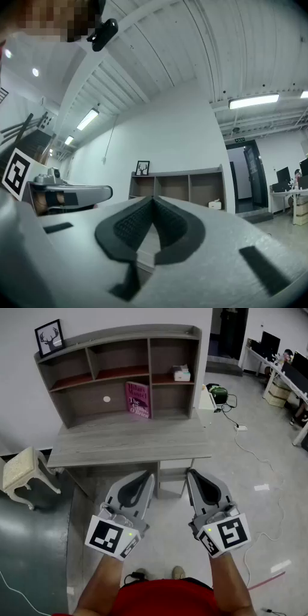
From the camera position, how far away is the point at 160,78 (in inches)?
54.36

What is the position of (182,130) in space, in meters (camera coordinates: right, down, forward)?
(0.336, -0.285, 1.046)

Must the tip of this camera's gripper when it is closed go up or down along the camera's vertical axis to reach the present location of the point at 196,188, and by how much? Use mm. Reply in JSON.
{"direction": "down", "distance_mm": 260}

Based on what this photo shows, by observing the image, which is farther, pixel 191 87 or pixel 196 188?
pixel 191 87

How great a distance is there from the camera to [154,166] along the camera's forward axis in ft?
3.482

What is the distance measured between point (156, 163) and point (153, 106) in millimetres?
1078

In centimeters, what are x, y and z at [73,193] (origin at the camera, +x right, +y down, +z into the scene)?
(-11.6, 5.8, 9.9)

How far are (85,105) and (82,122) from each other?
45.8 cm

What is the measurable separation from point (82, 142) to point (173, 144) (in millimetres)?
4220

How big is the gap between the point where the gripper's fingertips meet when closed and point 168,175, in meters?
0.700

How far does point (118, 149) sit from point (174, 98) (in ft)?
4.355

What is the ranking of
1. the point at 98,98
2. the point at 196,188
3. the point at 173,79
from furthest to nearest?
1. the point at 98,98
2. the point at 173,79
3. the point at 196,188

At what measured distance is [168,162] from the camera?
3.240 feet

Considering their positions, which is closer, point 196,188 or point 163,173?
point 196,188

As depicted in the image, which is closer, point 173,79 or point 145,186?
point 145,186

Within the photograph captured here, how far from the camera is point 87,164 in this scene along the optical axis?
220.3 centimetres

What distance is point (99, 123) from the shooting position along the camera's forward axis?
2595mm

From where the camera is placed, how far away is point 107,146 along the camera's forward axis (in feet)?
6.181

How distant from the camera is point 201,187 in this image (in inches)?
28.58

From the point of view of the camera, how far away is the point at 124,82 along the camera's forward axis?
4.803 ft

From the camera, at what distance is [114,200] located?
119.5 centimetres

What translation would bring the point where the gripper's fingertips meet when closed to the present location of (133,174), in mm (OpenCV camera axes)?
(-229, 188, 907)

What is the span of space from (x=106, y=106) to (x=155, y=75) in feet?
4.590

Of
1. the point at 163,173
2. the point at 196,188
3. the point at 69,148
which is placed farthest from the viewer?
the point at 69,148

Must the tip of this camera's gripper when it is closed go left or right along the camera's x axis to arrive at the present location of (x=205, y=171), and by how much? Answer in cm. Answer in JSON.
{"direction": "right", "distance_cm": 40.2}

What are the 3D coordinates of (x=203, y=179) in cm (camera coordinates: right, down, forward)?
(43.9, 22.5, 74.6)

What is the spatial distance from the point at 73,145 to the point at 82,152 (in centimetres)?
185.8
